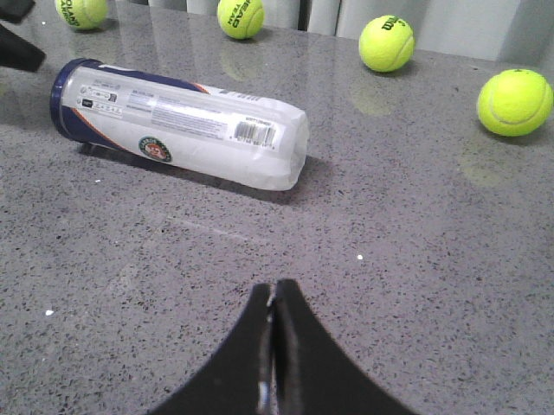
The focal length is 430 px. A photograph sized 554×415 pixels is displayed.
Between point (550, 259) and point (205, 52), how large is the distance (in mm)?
470

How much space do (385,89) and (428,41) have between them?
0.608 feet

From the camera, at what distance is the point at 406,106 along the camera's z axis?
19.11 inches

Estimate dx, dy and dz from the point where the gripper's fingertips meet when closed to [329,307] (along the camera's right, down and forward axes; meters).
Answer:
(0.033, 0.040, 0.162)

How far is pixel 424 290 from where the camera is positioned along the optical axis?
0.953 ft

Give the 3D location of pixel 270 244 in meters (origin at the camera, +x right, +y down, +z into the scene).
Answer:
(-0.003, 0.035, 0.318)

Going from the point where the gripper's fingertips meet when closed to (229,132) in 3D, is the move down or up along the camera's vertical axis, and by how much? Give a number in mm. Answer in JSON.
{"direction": "up", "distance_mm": 82}

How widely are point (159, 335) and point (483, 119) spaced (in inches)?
14.50

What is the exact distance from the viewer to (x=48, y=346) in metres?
0.25

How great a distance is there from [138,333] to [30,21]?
60.0cm

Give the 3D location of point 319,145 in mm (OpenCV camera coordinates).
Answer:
(45, -51, 421)

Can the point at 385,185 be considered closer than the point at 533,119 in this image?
Yes

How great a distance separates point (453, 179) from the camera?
385mm

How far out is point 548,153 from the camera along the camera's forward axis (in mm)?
421

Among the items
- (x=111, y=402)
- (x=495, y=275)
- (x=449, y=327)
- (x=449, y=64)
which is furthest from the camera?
(x=449, y=64)

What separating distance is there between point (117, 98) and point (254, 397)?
0.34 metres

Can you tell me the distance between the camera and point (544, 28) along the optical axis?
0.57 meters

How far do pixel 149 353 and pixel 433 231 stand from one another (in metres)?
0.22

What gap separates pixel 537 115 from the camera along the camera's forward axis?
0.41m

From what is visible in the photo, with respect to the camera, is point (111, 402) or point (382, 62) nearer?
point (111, 402)

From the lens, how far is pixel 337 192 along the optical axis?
367 millimetres

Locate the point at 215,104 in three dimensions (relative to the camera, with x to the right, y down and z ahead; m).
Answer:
(-0.046, -0.074, 0.338)

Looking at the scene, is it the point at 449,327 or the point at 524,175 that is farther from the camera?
the point at 524,175

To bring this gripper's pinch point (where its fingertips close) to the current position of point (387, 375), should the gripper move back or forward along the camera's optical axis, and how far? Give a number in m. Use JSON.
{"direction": "forward", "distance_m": 0.128}

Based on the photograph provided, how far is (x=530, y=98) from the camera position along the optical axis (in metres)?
0.40

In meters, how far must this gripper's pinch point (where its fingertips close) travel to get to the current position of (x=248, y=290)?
0.17

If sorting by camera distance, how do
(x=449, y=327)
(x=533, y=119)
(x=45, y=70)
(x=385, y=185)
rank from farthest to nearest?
(x=45, y=70)
(x=533, y=119)
(x=385, y=185)
(x=449, y=327)
